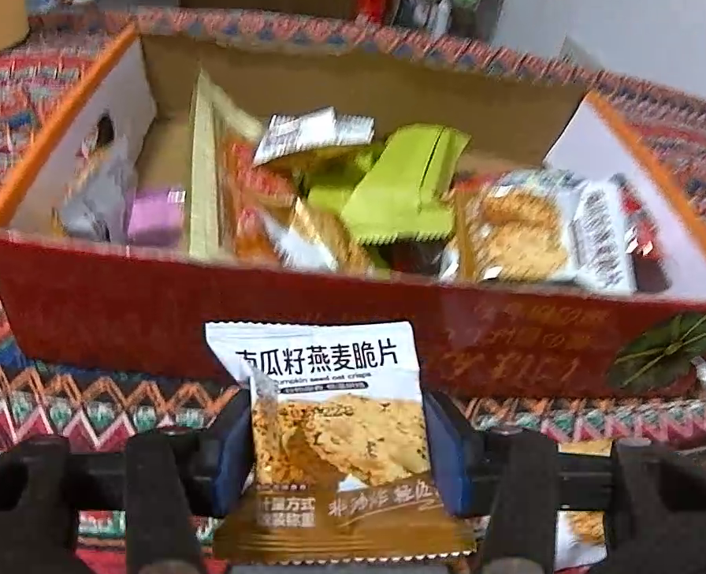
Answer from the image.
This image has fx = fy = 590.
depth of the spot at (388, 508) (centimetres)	13.2
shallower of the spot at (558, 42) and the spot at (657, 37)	spot at (657, 37)
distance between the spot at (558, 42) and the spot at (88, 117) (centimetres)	157.3
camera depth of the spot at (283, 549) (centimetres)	12.2
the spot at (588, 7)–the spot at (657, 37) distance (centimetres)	32.5
